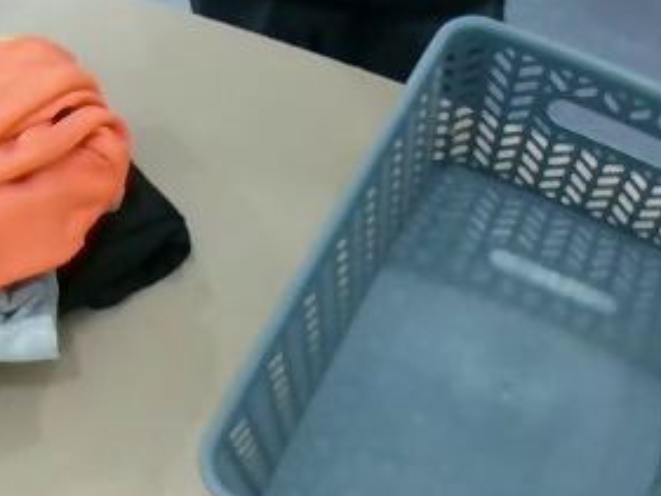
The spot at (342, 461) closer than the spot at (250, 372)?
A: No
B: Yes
A
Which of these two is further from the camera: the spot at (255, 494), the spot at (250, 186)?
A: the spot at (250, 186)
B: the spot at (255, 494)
A
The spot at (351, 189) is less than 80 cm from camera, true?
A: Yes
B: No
A
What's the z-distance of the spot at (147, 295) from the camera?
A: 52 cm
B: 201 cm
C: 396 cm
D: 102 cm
A
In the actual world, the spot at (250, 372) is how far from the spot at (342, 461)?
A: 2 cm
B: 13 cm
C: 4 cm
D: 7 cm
B
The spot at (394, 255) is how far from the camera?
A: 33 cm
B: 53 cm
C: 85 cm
B
